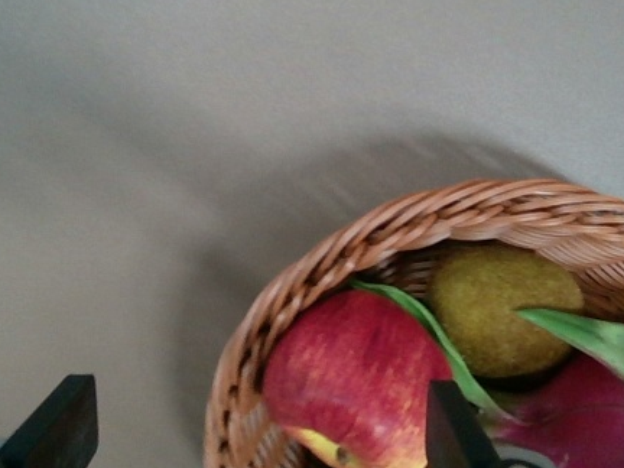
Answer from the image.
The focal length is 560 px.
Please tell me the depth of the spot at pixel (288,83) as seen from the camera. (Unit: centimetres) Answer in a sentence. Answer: That's 26.4 cm.
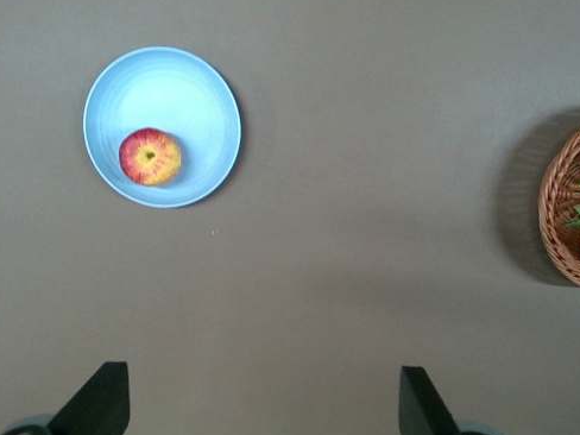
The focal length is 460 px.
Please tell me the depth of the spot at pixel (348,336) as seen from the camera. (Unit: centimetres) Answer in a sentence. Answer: That's 66.0 cm.
